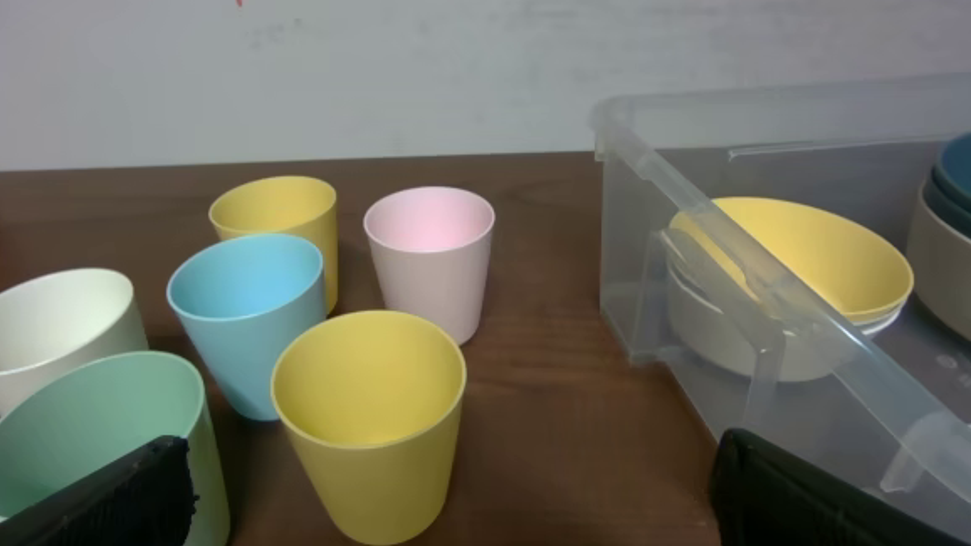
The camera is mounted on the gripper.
Prompt: how wide the yellow cup seen at <372, 370> is? Measure in cm. No need to be exact. Write numbers in words.
Response: Seven centimetres.

Prompt: wondering how long the yellow cup seen at <372, 370> is
Measure in cm. No need to be exact. Write numbers in words.
Response: Ten centimetres.

Prompt: Estimate the distance from the camera to the yellow bowl seen at <834, 252>. Measure in cm. No need to be exact. Write numbers in words.
Response: Thirty-one centimetres.

